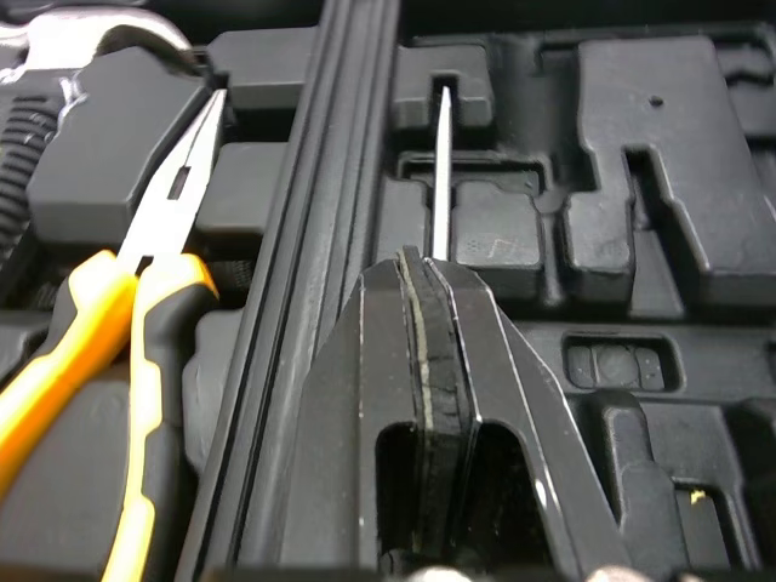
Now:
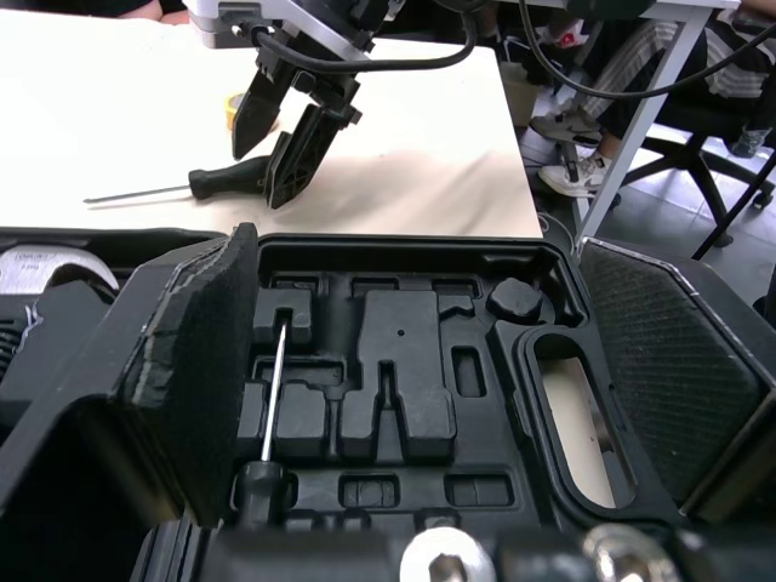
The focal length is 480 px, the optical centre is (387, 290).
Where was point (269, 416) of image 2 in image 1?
[437, 233]
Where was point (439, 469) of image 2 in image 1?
[753, 332]
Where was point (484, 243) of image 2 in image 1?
out of view
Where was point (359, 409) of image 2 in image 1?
[601, 222]
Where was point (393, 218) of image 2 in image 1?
out of view
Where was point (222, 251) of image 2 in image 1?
moved
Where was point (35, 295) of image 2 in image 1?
[79, 68]
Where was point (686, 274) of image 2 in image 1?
out of view
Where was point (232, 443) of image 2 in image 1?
on the gripper
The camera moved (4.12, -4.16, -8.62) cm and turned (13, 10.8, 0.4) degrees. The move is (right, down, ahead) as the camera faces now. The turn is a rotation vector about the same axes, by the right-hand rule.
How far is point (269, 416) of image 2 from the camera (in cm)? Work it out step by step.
In image 1: (437, 233)
Lens distortion: small
Without the rotation = (437, 233) rotated by (-13, -10.8, -0.4) degrees = (346, 343)
Shift in x = 346 - 269 = 77 px
Pixels from centre = 346 - 387 = -41 px
Depth = (focal length * move right - pixels from centre * move ahead) / shift = (480 * 4.12 - (-41) * (-8.62)) / 77 = (1977.6 - 353.42) / 77 = 1624.18 / 77 = 21.1 cm
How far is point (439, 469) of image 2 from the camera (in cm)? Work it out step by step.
In image 1: (753, 332)
Lens distortion: too large to triangulate
Depth: about 20.5 cm
